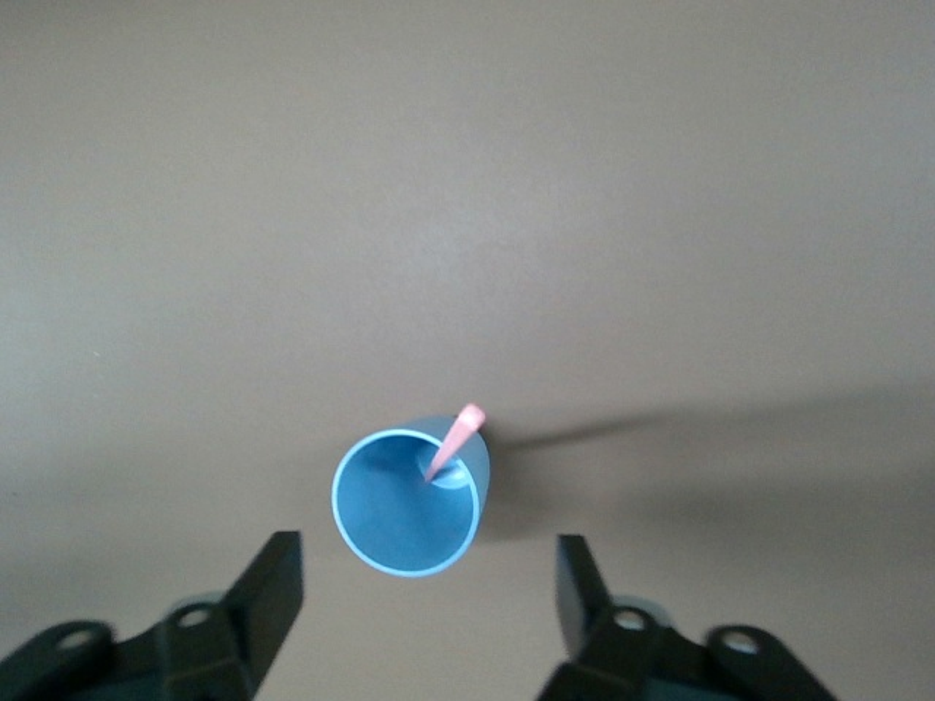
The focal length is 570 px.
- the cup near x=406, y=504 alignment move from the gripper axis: left by 2.9 cm, then down by 6.1 cm
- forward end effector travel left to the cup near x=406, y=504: 19.4 cm
